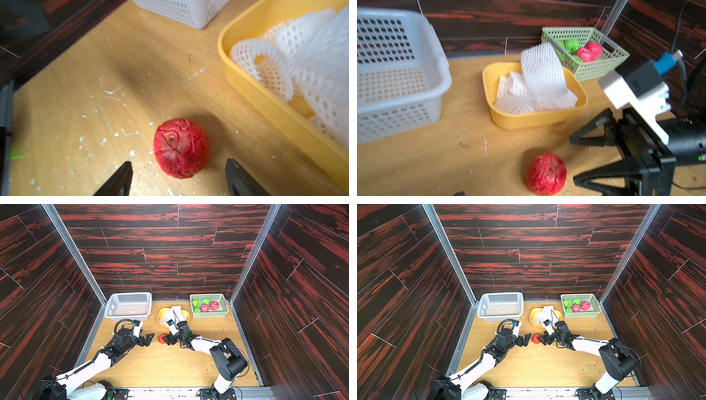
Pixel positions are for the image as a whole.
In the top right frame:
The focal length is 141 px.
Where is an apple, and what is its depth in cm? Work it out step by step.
Pixel: (546, 174)
Edge pixels: (527, 170), (566, 179)
Apparent span = √((566 - 527)² + (179 - 170)²) = 40 px
True span ≈ 6.6 cm
Depth = focal length × true span / apparent span = 141 × 6.6 / 40 = 23.3 cm
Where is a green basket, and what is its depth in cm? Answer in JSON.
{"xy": [596, 67], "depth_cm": 47.9}
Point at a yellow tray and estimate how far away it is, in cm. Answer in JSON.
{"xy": [520, 120], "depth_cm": 30.0}
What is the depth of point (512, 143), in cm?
30.7
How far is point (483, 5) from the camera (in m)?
0.38
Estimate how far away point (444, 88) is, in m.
0.22
